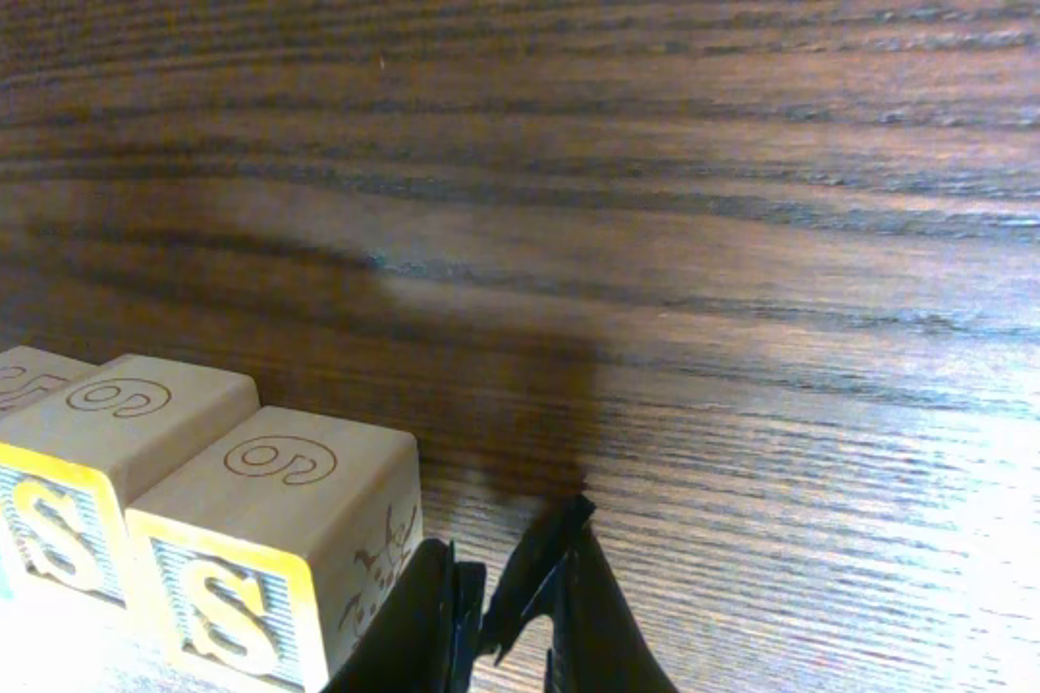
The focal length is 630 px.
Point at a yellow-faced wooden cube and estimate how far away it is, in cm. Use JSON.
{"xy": [76, 454], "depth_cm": 8.7}
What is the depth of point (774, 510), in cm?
8.5
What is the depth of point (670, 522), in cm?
9.2
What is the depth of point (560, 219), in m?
0.08
